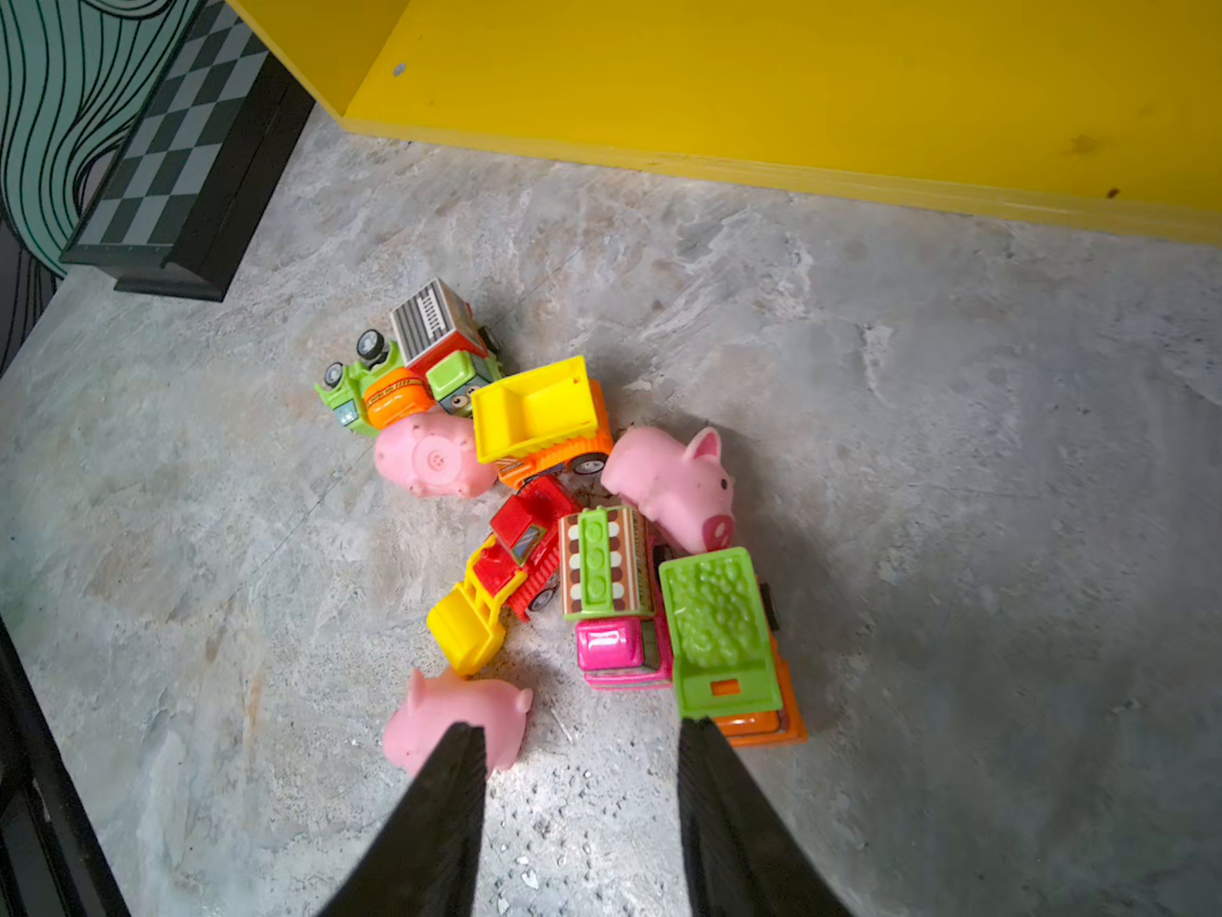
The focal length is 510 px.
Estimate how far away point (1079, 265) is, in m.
0.144
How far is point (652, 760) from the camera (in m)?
0.155
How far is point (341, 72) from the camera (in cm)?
31.2
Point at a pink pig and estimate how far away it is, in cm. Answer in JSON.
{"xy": [672, 479], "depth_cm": 14.5}
